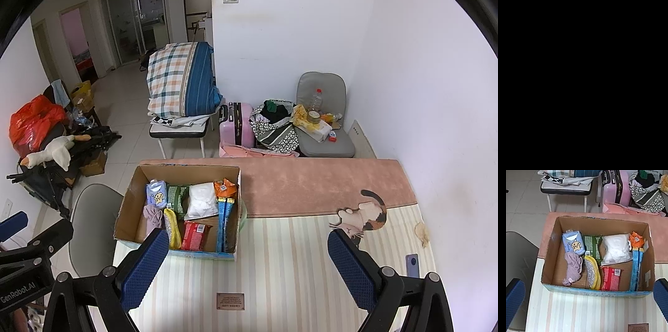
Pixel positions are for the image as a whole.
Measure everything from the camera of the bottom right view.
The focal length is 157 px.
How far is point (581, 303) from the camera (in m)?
0.505
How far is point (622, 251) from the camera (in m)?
0.547
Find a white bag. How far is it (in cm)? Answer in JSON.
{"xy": [617, 249], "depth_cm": 55.2}
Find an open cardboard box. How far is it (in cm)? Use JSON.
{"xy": [551, 254], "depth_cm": 53.2}
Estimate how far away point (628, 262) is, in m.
0.575
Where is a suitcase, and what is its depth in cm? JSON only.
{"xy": [617, 187], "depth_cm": 119.1}
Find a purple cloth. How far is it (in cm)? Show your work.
Pixel: (573, 268)
Endpoints: (571, 283), (574, 252)
Size in the image = √((574 - 571)² + (283 - 252)²) = 31 px
True size ≈ 10.6 cm
Distance = focal length × true size / size in the image = 157 × 10.6 / 31 = 53.7 cm
